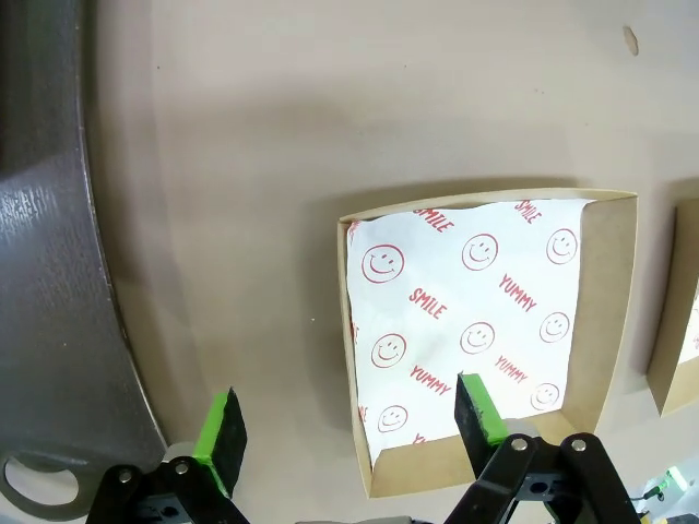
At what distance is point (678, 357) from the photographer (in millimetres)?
171

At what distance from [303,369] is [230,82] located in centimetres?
13.2

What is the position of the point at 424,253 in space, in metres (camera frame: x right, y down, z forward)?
(0.033, -0.006, 0.170)

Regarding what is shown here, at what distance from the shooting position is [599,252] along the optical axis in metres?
0.17

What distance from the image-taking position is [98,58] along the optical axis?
0.433ft

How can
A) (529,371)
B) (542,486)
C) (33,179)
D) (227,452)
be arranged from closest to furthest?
(542,486) < (227,452) < (33,179) < (529,371)

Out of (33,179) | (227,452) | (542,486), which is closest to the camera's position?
(542,486)

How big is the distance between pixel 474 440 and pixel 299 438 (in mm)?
116

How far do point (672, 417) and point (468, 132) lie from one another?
0.29m

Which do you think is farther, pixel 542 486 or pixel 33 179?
pixel 33 179

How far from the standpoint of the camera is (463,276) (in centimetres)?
17.4

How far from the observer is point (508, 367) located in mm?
192

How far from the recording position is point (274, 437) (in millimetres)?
196

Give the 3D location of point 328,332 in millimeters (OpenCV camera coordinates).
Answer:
(-9, 30, 178)

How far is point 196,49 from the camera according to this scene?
0.14 m

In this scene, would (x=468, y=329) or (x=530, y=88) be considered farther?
(x=468, y=329)

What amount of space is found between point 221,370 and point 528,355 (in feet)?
0.52

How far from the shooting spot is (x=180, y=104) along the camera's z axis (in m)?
0.14

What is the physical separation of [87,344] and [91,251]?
5.1cm

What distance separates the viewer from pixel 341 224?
0.14m

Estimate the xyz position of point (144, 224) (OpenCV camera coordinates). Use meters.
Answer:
(-0.089, -0.019, 0.157)

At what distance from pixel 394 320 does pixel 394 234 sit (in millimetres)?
40
